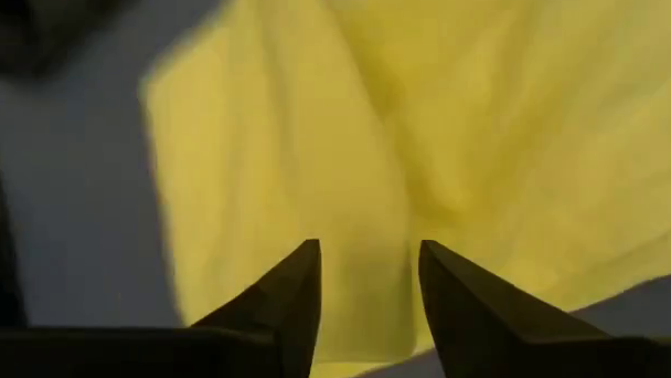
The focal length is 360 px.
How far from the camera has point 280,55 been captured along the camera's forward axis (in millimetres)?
210

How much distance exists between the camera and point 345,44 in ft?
0.658

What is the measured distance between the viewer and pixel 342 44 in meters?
0.199

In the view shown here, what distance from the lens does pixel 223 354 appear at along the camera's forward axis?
0.120ft

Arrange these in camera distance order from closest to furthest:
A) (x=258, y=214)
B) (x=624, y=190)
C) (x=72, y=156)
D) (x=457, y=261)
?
1. (x=457, y=261)
2. (x=624, y=190)
3. (x=258, y=214)
4. (x=72, y=156)

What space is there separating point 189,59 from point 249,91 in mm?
61

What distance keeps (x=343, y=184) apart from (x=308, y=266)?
0.112m

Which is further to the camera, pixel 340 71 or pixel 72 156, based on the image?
pixel 72 156

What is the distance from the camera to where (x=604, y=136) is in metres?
0.153

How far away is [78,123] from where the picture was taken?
30.2 centimetres

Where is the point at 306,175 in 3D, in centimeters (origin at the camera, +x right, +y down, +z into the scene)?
(-1.7, -0.8, 20.3)

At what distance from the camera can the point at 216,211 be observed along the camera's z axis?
23.6 cm

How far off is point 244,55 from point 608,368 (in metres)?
0.229

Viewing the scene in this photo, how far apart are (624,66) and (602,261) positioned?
0.083 m

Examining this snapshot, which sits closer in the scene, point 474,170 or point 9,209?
point 474,170

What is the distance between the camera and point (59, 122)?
1.028 ft

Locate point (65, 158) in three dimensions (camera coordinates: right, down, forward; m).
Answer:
(-0.236, -0.027, 0.308)

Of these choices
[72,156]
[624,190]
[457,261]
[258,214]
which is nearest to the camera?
[457,261]

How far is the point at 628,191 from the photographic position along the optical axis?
0.150 metres

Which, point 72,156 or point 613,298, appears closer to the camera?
point 613,298

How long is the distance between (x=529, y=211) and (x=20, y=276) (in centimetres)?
42.3

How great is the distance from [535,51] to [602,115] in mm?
41

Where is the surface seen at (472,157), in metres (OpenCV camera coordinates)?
(0.067, -0.015, 0.175)
